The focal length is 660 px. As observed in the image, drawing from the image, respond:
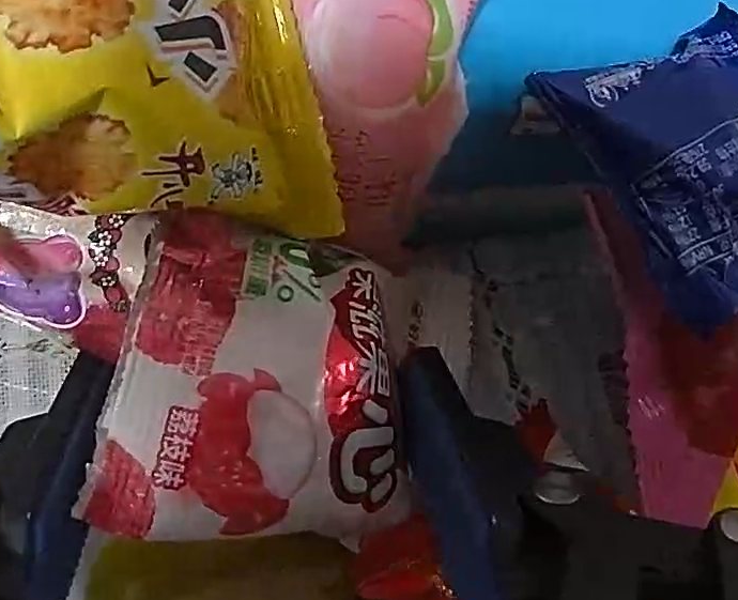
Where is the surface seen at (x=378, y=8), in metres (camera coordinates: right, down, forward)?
(0.003, -0.048, 0.102)

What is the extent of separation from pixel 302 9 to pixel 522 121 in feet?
0.143

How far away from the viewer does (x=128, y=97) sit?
0.072 metres

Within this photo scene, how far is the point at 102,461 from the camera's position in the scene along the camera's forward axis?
0.088m

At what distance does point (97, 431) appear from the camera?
9.0 cm

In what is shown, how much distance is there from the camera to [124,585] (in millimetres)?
107

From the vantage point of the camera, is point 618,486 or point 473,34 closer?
point 473,34

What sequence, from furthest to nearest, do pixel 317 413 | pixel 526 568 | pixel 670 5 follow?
1. pixel 670 5
2. pixel 317 413
3. pixel 526 568

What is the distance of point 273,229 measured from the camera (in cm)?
10.1

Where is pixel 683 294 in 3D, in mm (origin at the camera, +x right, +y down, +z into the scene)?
(52, 1, 99)

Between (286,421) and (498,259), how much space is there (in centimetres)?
8.1

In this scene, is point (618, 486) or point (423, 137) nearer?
point (423, 137)

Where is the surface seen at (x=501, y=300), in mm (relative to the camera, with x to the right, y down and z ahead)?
(31, 1, 154)

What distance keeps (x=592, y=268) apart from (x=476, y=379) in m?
0.047

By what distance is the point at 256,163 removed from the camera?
9.0cm

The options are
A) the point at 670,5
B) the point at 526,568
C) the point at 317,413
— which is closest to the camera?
the point at 526,568

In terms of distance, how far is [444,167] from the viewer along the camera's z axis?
0.119 meters

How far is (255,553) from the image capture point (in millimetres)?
116

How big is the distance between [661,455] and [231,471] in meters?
0.080

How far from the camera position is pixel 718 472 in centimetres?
12.0

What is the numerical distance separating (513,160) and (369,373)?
2.05 inches

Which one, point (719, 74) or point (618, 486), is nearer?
point (719, 74)

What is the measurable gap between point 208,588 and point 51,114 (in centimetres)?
8.7
